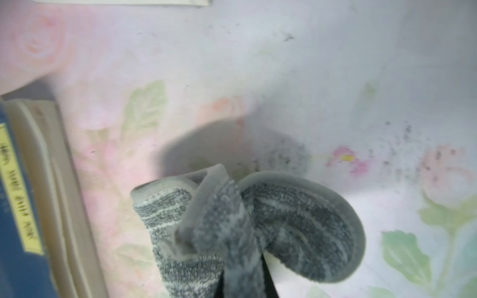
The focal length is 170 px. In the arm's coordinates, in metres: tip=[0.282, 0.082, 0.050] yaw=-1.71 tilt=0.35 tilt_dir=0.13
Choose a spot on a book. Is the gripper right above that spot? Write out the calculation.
Book: at (68, 256)
Where the gripper would land: (249, 213)
Error right in the image ≈ -0.138 m
Error up in the image ≈ -0.028 m
Image right, in the arm's axes = (cos(yaw), sin(yaw)) = (cos(-1.71), sin(-1.71)) = (-0.139, -0.990)
Image up, in the arm's axes = (-sin(yaw), cos(yaw)) = (0.990, -0.139)
Move = error right × image right + error up × image up = -0.138 × (-0.139, -0.990) + (-0.028) × (0.990, -0.139) = (-0.009, 0.141) m
New position = tip + move = (0.282, 0.082) + (-0.009, 0.141) = (0.273, 0.223) m
Length of the move = √((-0.009)² + 0.141²) = 0.141 m
Lined up (within 0.02 m)? 0.141 ≥ 0.02, so no
